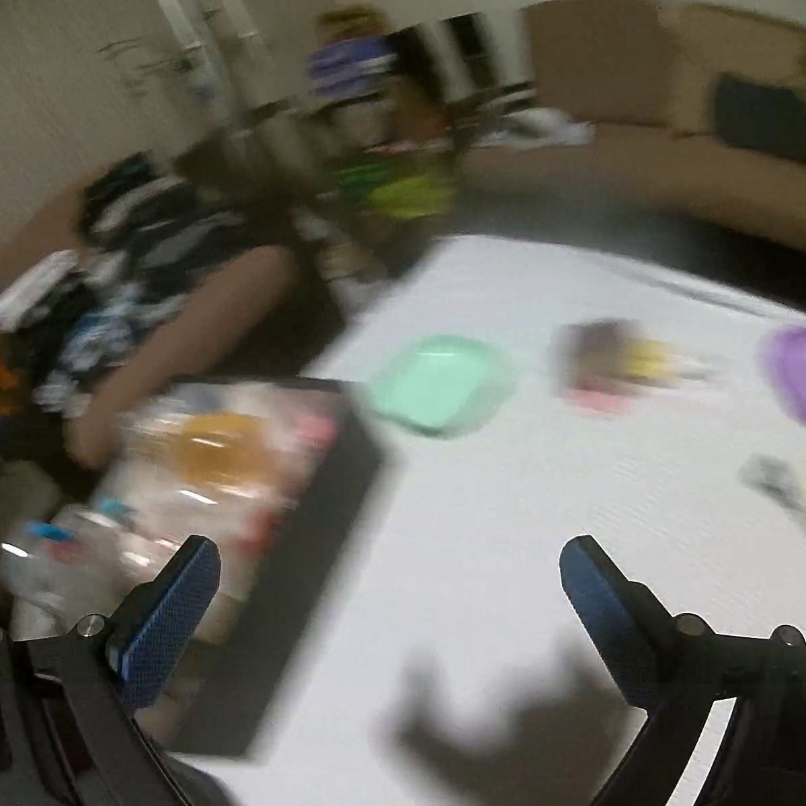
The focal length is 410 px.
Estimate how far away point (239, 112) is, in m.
0.927
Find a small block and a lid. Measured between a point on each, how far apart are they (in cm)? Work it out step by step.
Small block: pixel (601, 351), depth ≈ 34.8 cm
Lid: pixel (444, 385), depth ≈ 46.3 cm
Difference in the image plane ≈ 14.0 cm
Depth difference = 46.3 - 34.8 = 11.5 cm
Straight-line distance = √(difference in the image plane² + depth difference²) = √(14.0² + 11.5²) = 18.1 cm
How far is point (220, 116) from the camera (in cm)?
101.1
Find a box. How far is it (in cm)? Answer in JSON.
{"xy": [333, 519], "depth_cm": 31.7}
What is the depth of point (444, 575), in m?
0.322
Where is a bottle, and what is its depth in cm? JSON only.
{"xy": [218, 452], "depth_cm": 33.3}
